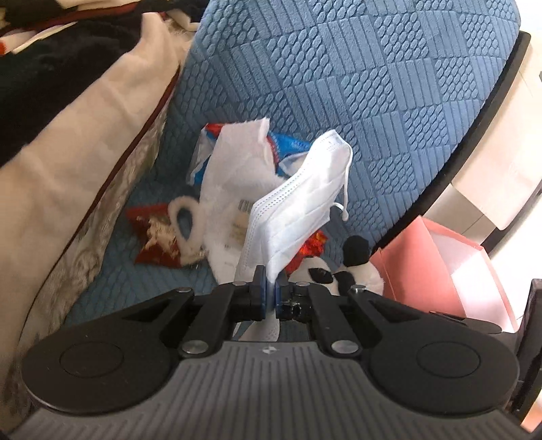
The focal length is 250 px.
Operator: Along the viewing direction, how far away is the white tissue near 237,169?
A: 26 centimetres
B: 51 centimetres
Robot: A
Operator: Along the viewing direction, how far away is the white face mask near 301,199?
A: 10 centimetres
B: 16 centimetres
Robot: B
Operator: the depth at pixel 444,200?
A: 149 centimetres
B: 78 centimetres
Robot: B
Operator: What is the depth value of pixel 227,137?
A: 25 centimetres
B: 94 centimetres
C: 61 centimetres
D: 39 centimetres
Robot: A
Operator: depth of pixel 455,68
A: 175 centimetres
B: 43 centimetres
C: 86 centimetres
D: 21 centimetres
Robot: D
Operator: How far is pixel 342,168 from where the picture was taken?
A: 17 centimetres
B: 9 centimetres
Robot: A
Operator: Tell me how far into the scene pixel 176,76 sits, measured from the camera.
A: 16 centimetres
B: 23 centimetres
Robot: B
